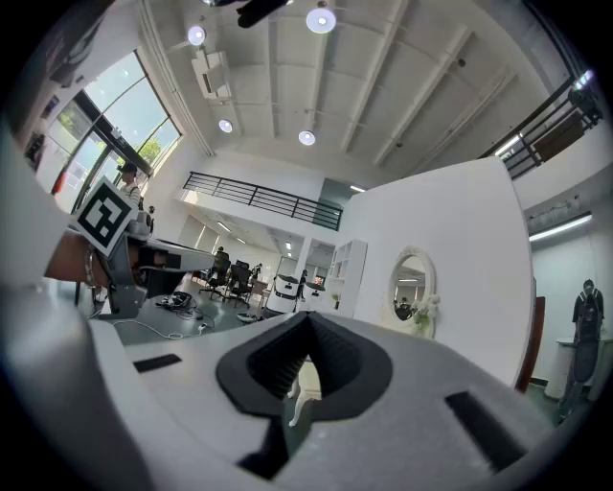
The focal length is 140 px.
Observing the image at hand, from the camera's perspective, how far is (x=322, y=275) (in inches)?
232.18

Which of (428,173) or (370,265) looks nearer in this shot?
(428,173)

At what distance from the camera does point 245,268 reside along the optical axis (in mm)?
3114

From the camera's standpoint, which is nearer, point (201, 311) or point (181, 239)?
point (201, 311)

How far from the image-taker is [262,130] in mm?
4673

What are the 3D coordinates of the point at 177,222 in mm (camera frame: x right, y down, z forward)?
(-4778, -654, 4201)

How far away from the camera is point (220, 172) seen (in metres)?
4.66

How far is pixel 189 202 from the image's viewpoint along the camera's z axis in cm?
401.1

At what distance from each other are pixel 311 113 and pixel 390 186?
387.1 centimetres

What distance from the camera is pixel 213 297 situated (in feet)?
9.88

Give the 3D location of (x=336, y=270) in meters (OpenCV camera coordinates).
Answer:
(0.550, 0.579, 2.711)

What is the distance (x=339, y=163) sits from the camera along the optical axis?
5.15 m

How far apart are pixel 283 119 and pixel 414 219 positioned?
5346mm

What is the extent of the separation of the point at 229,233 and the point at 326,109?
5983 mm

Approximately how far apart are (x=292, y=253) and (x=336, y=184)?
10.647 feet

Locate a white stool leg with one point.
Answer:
[298, 409]

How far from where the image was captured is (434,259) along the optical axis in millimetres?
860

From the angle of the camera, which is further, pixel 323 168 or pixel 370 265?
pixel 323 168
